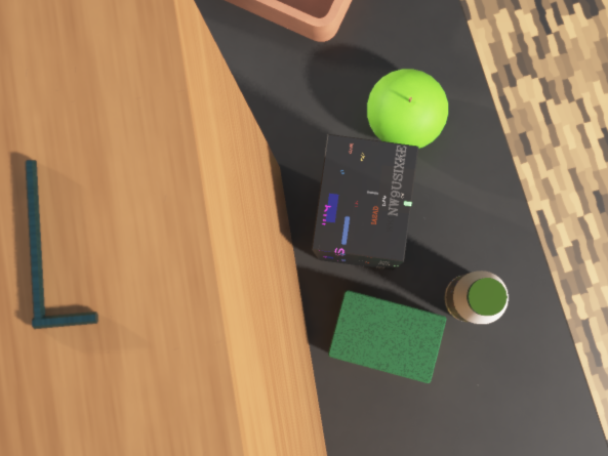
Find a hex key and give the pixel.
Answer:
[38,265]

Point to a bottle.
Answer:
(476,297)

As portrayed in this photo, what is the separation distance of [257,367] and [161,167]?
0.112m

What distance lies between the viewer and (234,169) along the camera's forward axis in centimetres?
41.7

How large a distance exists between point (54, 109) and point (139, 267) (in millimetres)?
63

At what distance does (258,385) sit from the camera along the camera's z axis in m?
0.371

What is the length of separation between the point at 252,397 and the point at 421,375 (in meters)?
0.430

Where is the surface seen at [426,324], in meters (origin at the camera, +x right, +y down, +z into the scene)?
(0.105, 0.083, 0.756)

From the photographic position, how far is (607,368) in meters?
1.508

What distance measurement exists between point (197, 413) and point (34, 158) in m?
0.104

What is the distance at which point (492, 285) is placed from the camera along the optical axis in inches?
26.86

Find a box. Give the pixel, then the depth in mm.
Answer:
(364,202), 645 mm

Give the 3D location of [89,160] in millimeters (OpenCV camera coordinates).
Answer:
(-74, -23, 308)

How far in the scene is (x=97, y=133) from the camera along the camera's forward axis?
309 mm

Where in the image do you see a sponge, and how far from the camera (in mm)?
[387,336], 757 mm

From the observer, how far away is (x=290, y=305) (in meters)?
0.647

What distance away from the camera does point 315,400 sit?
0.755 m

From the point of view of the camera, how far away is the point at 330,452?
79.1 centimetres
